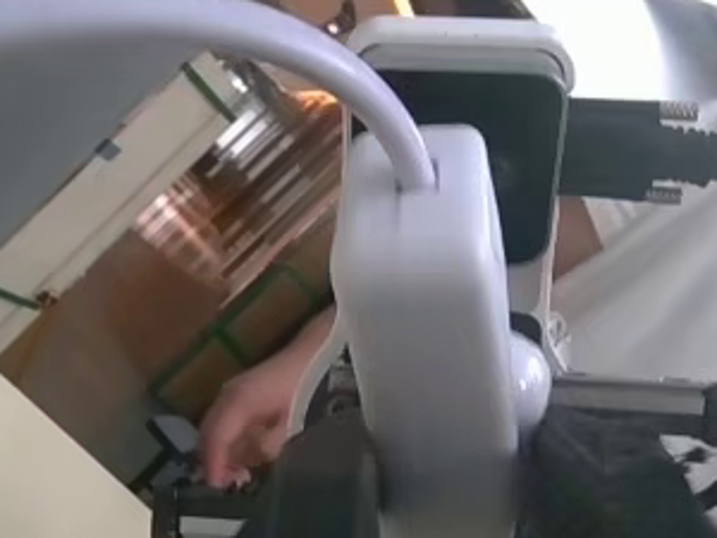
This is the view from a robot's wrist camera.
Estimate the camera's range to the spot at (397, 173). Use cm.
8.7 centimetres
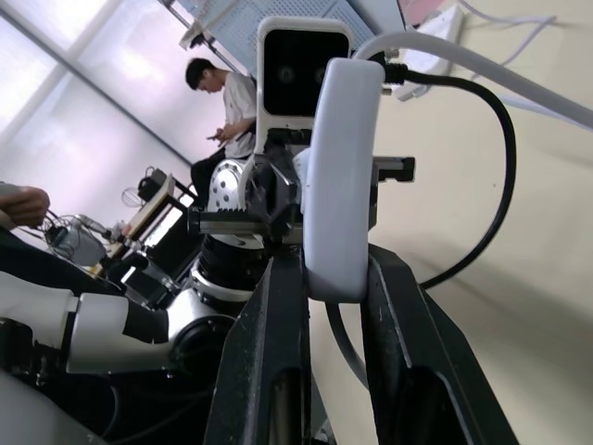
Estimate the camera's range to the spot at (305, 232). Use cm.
8.2 centimetres
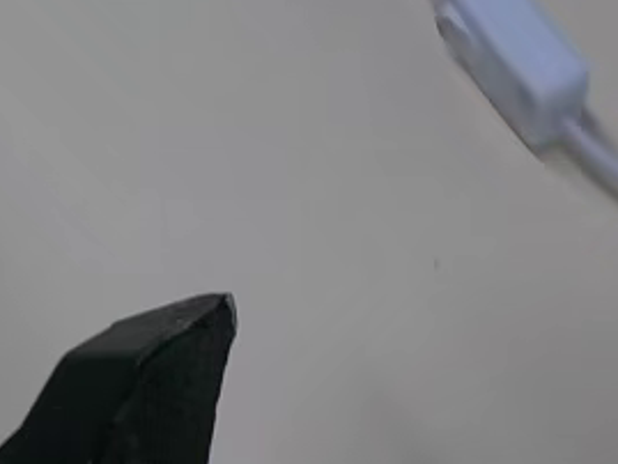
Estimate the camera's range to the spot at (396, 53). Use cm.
21.8 centimetres
